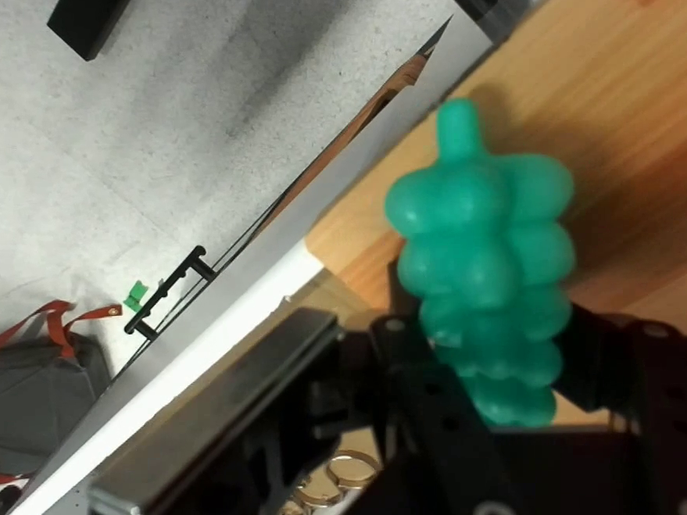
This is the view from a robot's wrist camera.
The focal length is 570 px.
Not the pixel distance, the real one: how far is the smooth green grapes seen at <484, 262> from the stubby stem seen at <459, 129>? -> About 32 millimetres
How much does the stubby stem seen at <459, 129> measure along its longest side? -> About 14 millimetres
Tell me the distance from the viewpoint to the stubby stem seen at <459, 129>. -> About 134 millimetres
